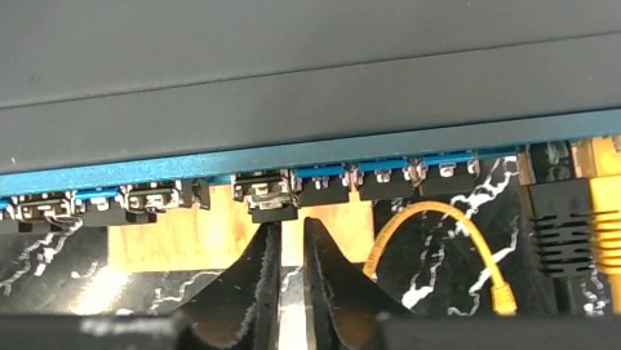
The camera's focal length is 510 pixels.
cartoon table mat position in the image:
Can't see any cartoon table mat.
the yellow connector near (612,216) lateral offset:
Right 7.2 cm.
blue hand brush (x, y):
Not in this picture.
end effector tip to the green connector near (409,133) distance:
Not visible.
